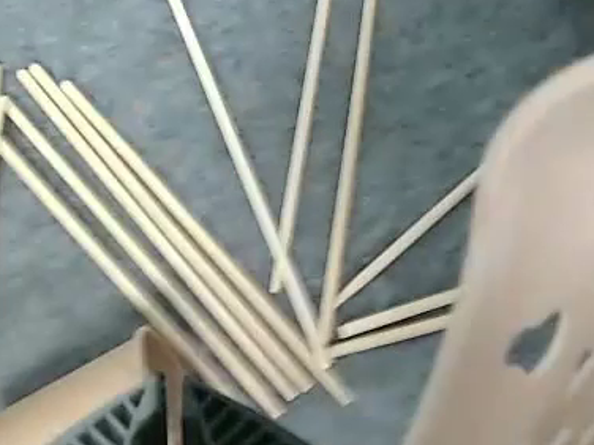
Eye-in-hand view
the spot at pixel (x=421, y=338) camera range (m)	0.31
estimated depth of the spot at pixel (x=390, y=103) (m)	0.32
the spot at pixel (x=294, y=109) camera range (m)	0.32
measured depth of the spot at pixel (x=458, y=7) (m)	0.33
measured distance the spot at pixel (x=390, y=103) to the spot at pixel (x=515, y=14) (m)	0.07
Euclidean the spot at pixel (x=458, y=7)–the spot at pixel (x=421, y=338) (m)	0.14
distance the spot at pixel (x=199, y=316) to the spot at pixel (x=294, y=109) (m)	0.10
